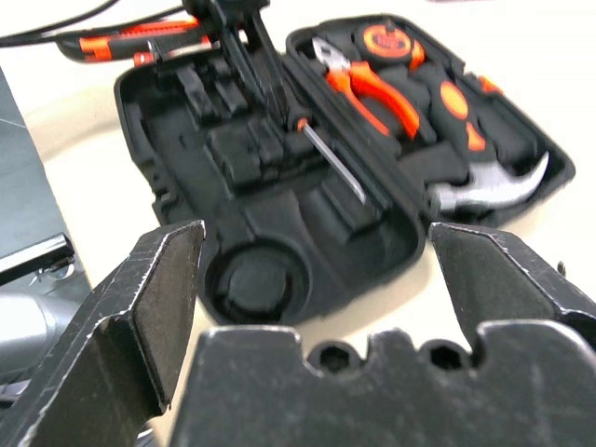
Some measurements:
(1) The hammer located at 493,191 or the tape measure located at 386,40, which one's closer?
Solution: the hammer
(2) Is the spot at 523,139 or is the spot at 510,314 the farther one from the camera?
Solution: the spot at 523,139
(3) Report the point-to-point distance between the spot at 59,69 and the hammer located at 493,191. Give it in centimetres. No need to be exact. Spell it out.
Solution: thirty-seven centimetres
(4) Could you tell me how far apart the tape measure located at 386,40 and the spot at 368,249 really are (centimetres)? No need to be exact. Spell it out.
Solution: twenty-two centimetres
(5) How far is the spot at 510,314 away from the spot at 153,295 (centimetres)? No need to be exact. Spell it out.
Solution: six centimetres
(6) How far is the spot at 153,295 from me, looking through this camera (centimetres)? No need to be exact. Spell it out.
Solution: six centimetres
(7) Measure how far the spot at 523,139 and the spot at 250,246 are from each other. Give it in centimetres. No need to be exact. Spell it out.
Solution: twenty-three centimetres
